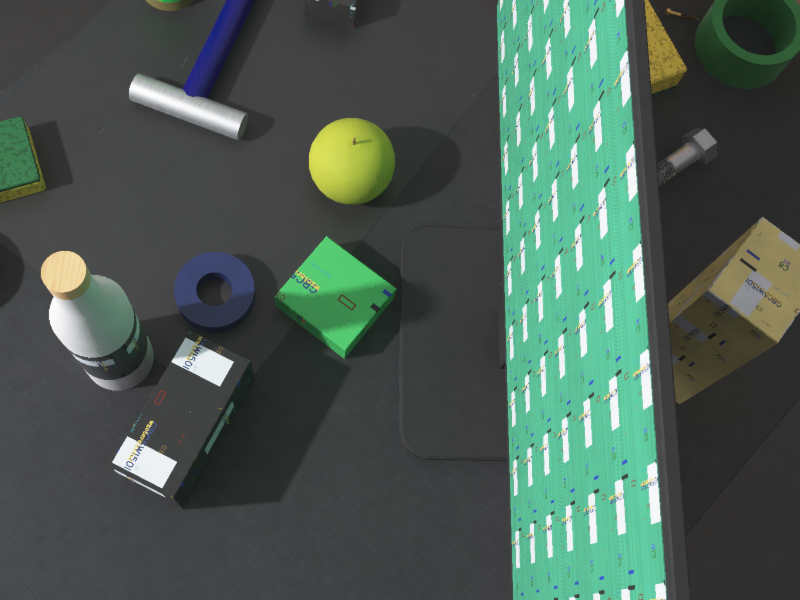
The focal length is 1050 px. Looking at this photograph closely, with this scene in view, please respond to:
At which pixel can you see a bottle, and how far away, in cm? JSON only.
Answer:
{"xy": [96, 323], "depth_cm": 77.5}

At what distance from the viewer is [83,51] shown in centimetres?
102.4

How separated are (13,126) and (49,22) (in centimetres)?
91.1

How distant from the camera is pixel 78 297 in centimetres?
73.1

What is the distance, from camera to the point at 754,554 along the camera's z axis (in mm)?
1615

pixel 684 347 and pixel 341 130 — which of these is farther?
pixel 341 130

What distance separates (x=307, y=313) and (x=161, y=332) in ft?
0.44

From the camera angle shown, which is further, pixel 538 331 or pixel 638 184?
pixel 538 331

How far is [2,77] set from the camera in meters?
1.75

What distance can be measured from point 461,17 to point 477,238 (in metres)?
0.24

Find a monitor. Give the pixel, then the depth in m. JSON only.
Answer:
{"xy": [559, 316], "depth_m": 0.687}

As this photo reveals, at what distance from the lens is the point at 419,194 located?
39.74 inches

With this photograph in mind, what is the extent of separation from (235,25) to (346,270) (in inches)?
10.84

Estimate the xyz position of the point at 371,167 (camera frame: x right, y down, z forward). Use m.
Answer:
(-0.025, -0.118, 0.940)

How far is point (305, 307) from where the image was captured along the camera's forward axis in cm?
93.3

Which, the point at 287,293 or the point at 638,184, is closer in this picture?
the point at 638,184

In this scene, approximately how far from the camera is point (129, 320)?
31.88 inches

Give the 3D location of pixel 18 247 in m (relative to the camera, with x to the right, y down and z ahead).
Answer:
(-0.347, -0.048, 0.958)

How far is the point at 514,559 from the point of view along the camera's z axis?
0.81 meters
